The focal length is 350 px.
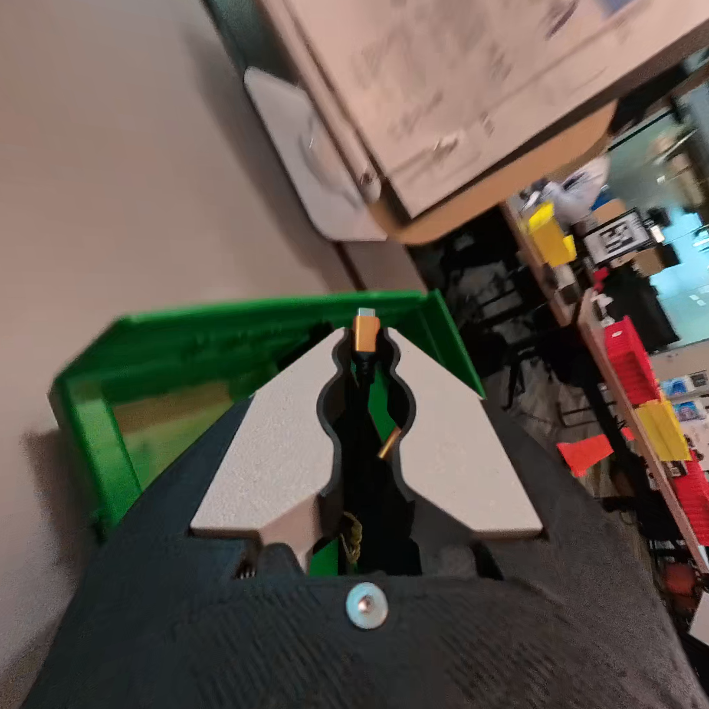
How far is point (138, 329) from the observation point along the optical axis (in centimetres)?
14.6

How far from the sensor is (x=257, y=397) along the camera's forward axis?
0.312 feet

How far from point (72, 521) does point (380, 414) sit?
0.234m

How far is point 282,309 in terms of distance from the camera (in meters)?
0.202

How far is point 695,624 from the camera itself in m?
2.099

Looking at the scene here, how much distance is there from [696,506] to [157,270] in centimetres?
211.0

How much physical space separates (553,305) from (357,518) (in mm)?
1440

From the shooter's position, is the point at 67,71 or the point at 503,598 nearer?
the point at 503,598

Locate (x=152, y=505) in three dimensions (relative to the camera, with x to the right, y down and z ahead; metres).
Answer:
(-0.038, 0.029, 0.068)

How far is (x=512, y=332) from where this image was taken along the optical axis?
2.890 m

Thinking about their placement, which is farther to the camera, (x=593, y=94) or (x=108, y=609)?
(x=593, y=94)

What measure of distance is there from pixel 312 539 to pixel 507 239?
5.500 ft

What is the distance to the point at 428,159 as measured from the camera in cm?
32.7

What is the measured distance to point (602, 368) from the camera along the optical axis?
137.3cm

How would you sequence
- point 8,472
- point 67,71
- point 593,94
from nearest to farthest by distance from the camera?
1. point 8,472
2. point 67,71
3. point 593,94

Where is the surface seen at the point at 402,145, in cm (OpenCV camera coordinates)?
(4.6, -19.4, 32.6)

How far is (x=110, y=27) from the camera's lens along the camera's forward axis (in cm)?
31.5

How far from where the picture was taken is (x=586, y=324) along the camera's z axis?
137.2 centimetres

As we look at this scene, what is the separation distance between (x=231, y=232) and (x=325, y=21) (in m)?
0.204

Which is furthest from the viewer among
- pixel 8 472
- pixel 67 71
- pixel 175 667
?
pixel 67 71

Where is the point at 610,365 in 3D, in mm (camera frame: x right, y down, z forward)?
(1055, 46, 1391)

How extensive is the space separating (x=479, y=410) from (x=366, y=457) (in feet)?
0.536
